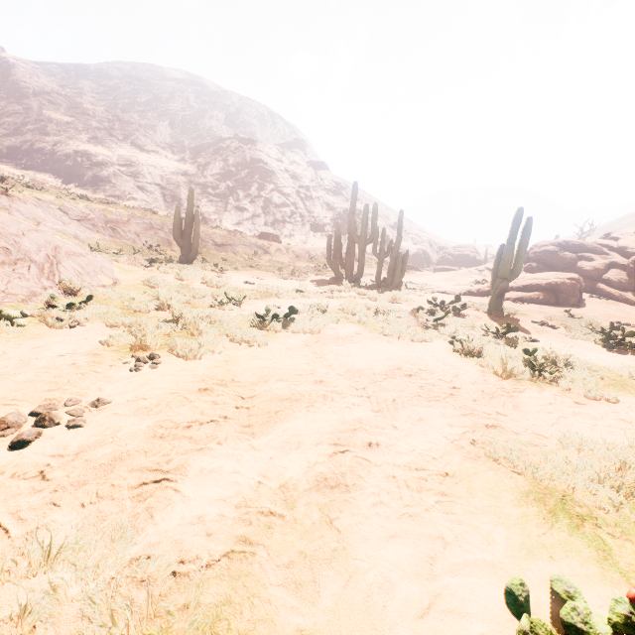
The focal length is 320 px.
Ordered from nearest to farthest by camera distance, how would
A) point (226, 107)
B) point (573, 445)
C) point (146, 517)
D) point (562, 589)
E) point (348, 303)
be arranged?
point (562, 589)
point (146, 517)
point (573, 445)
point (348, 303)
point (226, 107)

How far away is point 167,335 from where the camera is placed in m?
5.47

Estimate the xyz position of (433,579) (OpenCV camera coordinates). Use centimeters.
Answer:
(61, 138, 167)

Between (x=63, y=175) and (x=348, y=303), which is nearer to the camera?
(x=348, y=303)

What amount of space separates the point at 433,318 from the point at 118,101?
84.5 meters

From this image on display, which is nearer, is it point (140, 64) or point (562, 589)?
point (562, 589)

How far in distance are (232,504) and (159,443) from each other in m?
0.95

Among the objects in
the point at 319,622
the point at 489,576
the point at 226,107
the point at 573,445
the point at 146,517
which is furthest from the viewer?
the point at 226,107

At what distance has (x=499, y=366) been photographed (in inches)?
195

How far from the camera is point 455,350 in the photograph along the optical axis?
600 centimetres

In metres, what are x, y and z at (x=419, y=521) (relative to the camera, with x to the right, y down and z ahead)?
(0.65, 1.31, 2.04)

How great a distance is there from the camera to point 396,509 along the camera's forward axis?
2105 mm

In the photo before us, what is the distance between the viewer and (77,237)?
1742 centimetres

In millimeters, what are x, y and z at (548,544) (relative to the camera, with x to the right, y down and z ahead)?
(1416, 1391, 1948)

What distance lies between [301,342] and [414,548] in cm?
416

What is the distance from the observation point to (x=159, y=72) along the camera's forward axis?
7650 centimetres

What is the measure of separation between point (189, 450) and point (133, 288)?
8813 mm

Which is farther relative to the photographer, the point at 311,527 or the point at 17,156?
the point at 17,156

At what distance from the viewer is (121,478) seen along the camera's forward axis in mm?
2180

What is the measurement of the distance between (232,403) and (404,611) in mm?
2290

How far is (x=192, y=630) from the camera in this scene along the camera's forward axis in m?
1.30

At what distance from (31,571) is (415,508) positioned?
210cm

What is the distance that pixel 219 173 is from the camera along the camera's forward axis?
52.7m
